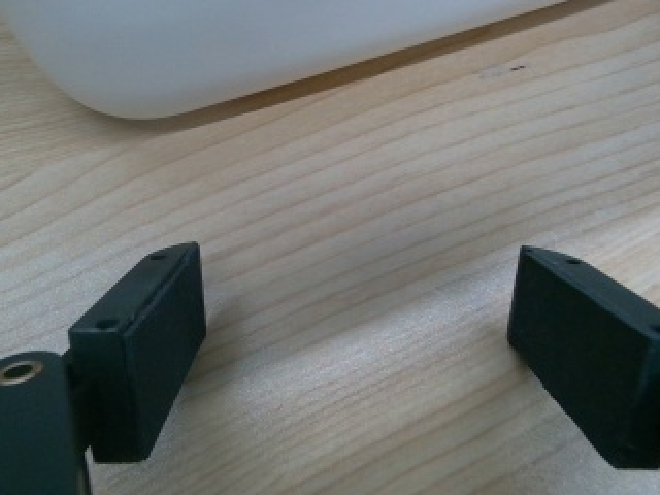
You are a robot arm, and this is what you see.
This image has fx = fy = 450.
Q1. Depth estimate for the spot at pixel <407, 242>, please. [mm]
A1. ~119mm

Q2. camera-to-spot at pixel <436, 108> minus camera-to-spot at pixel <638, 318>? [mm]
A2. ~81mm

Q3. Find the distance between the spot at pixel <205, 219> and the camera. [mm]
A3. ~121mm

Q4. Tell me how far into the scene the spot at pixel <595, 182> sits, measured from the camera. [mm]
A4. ~130mm

Q5. If you measured straight from the spot at pixel <436, 108> to the spot at pixel <638, 318> with a ruler, what would you get? [mm]
A5. ~97mm

